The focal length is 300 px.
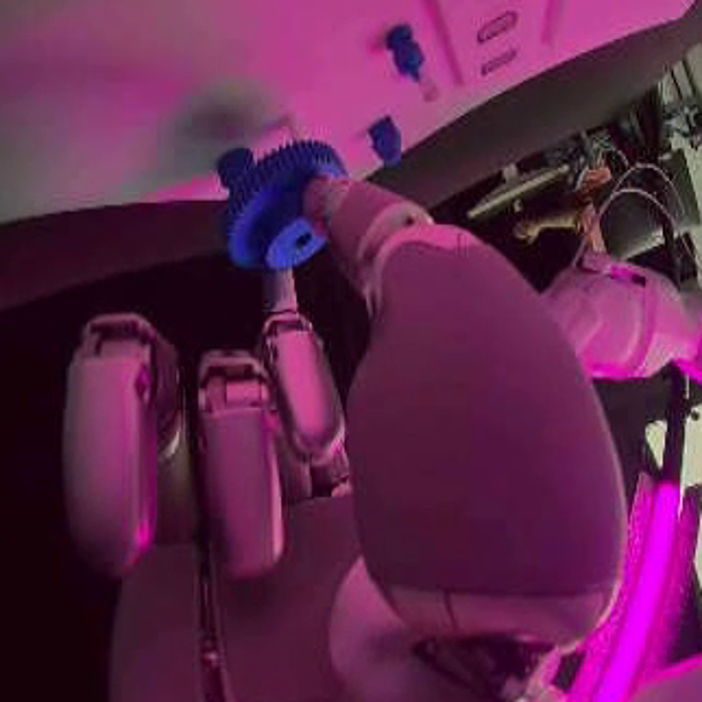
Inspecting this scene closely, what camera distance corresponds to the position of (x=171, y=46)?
6.5 centimetres

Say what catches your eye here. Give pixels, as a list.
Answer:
- gear (282, 201)

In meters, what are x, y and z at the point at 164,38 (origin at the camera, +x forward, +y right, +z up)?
(0.061, -0.060, 0.078)

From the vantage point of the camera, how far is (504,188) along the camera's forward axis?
1.280 metres

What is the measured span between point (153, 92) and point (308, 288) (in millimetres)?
762

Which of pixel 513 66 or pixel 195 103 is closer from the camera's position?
pixel 195 103

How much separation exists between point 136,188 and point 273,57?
0.091 metres

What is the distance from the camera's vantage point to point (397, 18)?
93 mm

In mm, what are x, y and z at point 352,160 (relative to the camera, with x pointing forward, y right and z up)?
(222, 0, 125)

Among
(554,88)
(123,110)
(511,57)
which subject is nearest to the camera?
(123,110)

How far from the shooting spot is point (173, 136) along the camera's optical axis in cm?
10.6

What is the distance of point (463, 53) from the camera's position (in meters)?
0.118

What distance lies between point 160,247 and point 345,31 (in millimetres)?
190

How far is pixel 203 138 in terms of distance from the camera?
0.391ft

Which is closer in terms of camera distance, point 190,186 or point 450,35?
point 450,35

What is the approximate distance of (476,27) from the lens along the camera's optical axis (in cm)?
9.9

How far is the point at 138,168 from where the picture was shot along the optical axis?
0.365ft

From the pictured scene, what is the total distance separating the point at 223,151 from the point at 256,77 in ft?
0.157
